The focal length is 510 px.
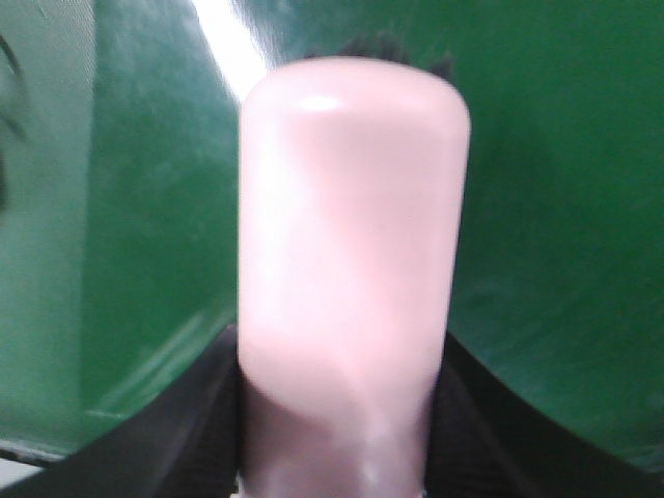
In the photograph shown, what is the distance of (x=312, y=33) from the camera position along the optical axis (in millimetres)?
209

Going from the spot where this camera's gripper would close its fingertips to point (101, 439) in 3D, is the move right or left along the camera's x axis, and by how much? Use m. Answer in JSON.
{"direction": "left", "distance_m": 0.032}

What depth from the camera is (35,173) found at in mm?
238

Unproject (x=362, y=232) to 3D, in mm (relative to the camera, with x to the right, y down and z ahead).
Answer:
(5, 0, 86)

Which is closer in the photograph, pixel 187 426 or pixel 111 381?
pixel 187 426

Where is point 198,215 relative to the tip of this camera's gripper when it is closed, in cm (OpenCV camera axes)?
(-6.1, -3.8, 11.4)

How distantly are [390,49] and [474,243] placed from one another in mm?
89

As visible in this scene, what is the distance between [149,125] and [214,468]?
190mm

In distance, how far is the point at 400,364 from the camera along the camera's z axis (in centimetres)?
9.3

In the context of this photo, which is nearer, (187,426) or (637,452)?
(187,426)

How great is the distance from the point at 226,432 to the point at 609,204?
0.185m

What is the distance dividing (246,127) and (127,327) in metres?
0.194

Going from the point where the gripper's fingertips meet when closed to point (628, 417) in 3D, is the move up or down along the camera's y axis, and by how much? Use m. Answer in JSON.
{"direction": "down", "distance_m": 0.054}

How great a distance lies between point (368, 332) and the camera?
0.295ft

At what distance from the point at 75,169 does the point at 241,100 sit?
0.085m

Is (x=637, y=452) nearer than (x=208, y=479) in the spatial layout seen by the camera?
No

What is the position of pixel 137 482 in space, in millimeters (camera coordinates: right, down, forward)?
(-23, 30, 62)

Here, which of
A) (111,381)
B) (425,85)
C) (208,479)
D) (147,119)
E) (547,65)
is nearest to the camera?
(208,479)

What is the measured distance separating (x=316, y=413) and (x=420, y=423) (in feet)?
0.051

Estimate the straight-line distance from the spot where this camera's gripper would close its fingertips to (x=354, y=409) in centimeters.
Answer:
3.6

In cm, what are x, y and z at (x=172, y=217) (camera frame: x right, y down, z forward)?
(-7.3, -0.8, 23.6)

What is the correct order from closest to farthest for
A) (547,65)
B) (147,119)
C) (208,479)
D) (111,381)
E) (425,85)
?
(208,479), (425,85), (547,65), (147,119), (111,381)

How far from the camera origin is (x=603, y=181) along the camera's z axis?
210mm

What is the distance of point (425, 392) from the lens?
0.320ft

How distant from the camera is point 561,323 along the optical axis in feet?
0.752

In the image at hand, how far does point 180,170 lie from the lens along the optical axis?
22.9 cm

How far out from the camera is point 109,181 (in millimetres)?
235
